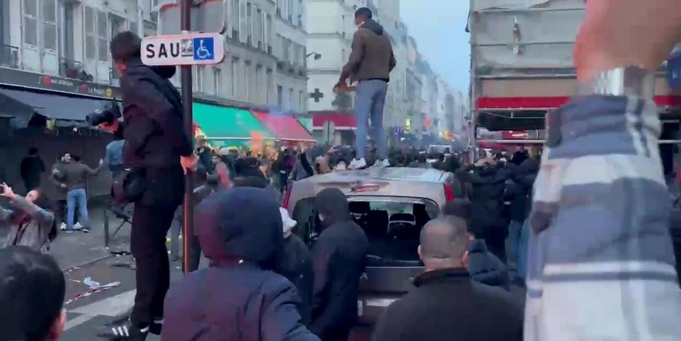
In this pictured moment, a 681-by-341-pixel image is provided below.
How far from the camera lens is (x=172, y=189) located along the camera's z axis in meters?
4.89

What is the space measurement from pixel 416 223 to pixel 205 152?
10520 millimetres

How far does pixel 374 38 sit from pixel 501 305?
539 cm

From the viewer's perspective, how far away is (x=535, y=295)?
127 cm

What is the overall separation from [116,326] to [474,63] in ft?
21.6

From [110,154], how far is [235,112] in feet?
80.8

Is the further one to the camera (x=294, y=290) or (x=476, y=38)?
(x=476, y=38)

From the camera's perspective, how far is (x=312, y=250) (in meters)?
5.70

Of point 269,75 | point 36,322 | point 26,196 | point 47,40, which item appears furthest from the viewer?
point 269,75

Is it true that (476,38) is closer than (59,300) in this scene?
No

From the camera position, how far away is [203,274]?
3.14m

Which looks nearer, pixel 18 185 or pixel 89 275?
pixel 89 275

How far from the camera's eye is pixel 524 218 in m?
10.1

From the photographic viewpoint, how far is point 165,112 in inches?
183

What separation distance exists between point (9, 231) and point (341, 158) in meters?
5.45

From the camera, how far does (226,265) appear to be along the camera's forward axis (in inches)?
124

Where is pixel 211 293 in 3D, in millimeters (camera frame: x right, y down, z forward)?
(-496, 475, 3031)

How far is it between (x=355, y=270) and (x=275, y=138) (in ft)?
108

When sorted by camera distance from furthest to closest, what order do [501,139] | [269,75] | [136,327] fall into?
[269,75]
[501,139]
[136,327]

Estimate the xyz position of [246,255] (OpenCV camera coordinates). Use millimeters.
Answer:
(-375, 340, 3133)

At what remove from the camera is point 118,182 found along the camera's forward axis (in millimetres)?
4746

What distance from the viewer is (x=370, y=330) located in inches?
231

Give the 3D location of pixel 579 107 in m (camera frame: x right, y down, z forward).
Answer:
(0.37, -0.10, 1.21)
